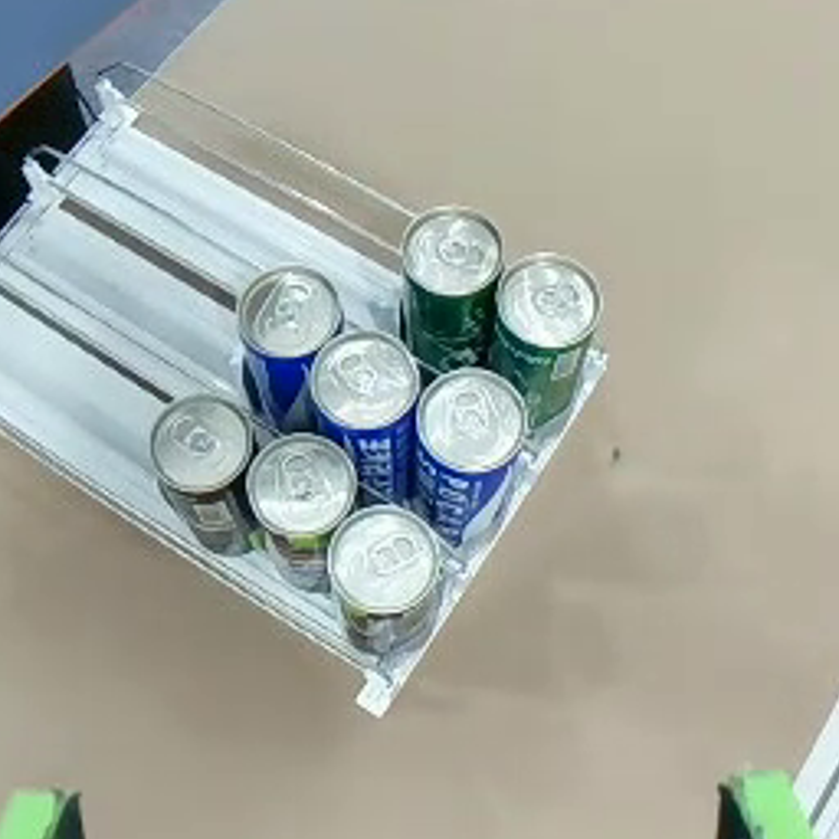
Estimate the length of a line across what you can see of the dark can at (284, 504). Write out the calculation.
Physical size: about 4.3 cm
Edges: (252, 494), (339, 522)
Apparent size = sqrt((339 - 252)^2 + (522 - 494)^2) = 91 px
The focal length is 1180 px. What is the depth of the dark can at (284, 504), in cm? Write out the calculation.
Distance = focal length * physical size / apparent size = 1180 * 4.3 / 91 = 55.8 cm
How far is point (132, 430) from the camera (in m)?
0.689
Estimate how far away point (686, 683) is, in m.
0.644
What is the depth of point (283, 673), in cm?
64.4
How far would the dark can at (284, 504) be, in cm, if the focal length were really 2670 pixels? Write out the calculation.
Distance = focal length * physical size / apparent size = 2670 * 4.3 / 91 = 126.2 cm
